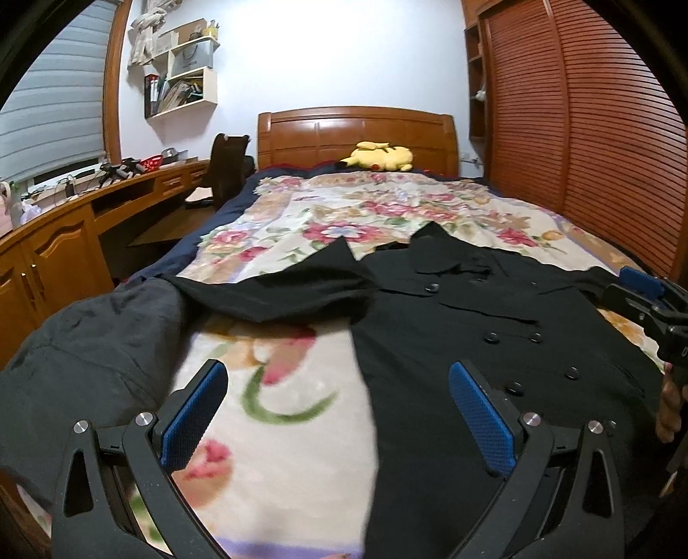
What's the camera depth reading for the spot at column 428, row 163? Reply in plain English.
By my estimate, the spot at column 428, row 163 is 1.622 m from the camera.

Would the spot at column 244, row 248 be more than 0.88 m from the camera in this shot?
Nope.

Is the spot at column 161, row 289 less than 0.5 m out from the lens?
Yep.

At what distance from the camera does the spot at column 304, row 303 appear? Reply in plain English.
The spot at column 304, row 303 appears at a camera distance of 0.339 m.

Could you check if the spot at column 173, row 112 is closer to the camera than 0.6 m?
Nope.

